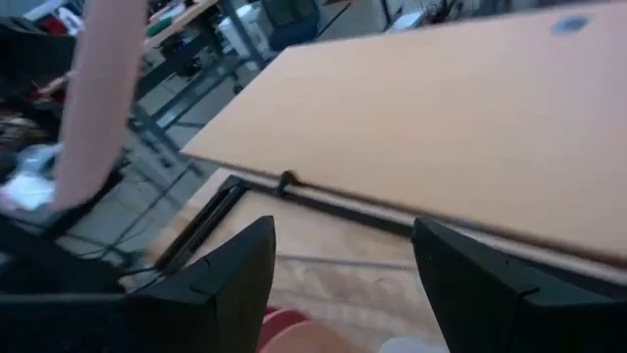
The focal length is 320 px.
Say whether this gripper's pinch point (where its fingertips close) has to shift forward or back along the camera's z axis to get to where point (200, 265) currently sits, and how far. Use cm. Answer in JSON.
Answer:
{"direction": "back", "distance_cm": 3.9}

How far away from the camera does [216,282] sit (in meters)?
0.062

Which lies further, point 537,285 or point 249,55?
point 249,55

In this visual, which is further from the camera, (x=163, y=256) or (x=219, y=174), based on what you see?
(x=219, y=174)

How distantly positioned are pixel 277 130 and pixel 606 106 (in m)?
0.795

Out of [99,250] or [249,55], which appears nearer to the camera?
[99,250]

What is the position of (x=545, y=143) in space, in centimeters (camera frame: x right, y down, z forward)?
(41.4, -6.5, 56.9)

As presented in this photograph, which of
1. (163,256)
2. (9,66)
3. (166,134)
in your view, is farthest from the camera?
(166,134)

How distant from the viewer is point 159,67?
9.216 ft

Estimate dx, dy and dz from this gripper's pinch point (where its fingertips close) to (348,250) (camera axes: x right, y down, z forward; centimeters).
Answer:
(4.6, 11.0, 46.2)

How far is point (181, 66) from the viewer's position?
2.994 meters

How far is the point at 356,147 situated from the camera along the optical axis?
2.612 ft

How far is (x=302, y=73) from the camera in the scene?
127.6 cm

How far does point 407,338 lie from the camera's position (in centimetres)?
42.8

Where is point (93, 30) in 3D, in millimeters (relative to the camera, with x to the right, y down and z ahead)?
(-107, -71, 150)

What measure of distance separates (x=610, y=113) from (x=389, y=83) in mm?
516

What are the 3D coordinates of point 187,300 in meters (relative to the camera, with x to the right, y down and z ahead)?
(-0.021, 0.019, 0.050)

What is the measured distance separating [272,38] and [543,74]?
2.758 meters

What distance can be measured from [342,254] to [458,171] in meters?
0.276

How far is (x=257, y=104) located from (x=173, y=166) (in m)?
1.995

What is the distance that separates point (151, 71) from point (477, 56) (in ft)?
9.039

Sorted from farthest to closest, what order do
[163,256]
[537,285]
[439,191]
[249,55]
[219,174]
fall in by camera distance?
1. [249,55]
2. [219,174]
3. [163,256]
4. [439,191]
5. [537,285]

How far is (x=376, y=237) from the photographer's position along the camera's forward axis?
564mm

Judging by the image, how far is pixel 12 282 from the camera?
0.757m

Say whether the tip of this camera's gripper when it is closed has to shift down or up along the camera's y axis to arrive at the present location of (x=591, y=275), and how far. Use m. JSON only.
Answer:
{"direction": "down", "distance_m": 0.097}

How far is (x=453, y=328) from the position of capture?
0.082 metres

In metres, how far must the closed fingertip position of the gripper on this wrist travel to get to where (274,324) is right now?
0.285
